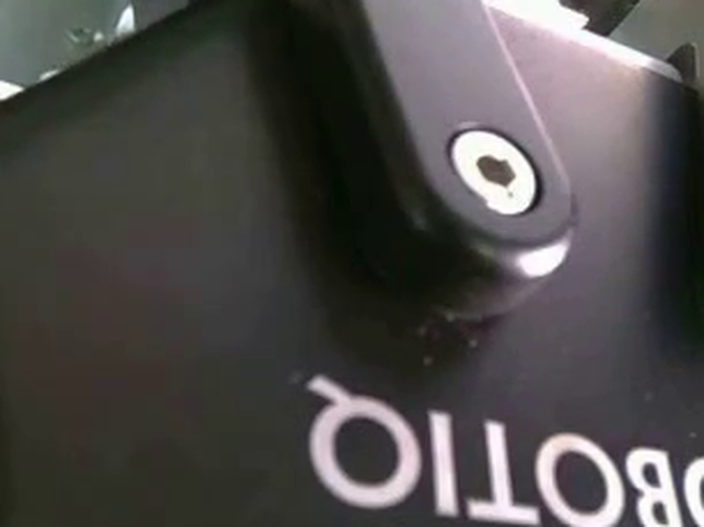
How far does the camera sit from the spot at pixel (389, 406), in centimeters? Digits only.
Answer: 7
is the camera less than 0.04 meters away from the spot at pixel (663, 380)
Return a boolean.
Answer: false
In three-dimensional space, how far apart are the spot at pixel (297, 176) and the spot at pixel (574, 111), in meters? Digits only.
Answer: 0.03
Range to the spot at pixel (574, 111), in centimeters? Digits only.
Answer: 10
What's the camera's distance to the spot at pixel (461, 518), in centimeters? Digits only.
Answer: 7
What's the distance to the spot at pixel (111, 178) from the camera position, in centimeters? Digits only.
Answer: 7
